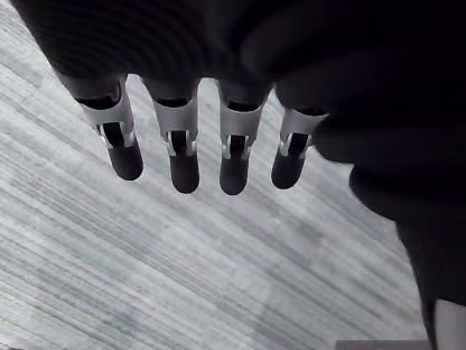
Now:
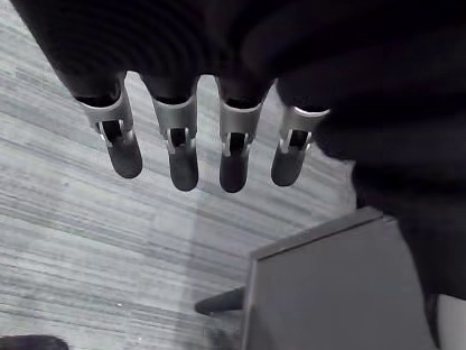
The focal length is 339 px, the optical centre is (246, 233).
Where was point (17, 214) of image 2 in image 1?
[119, 242]
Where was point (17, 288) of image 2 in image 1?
[99, 311]
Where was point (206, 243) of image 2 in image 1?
[279, 311]
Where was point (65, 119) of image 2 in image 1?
hidden
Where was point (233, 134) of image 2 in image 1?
on the gripper
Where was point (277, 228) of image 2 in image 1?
[348, 308]
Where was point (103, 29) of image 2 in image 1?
on the gripper
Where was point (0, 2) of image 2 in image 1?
hidden
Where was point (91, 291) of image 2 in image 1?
[161, 330]
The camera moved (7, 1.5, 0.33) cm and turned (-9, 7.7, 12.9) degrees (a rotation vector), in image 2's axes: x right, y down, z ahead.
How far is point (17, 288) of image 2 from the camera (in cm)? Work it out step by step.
In image 1: (99, 311)
Lens distortion: small
Corrected for the turn = (99, 311) rotated by (9, -7.7, -12.9) degrees = (64, 297)
Disparity in x = 64 - 17 = 47 px
Pixels from centre = 64 - 246 = -182 px
Depth = (focal length × move right - pixels from centre × move ahead) / disparity = (339 × 7 - (-182) × 0.33) / 47 = (2373 - (-60.06)) / 47 = 2433.06 / 47 = 51.8 cm
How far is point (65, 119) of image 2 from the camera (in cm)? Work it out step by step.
In image 1: hidden, so can't triangulate
Estimated depth ≈ 60.7 cm
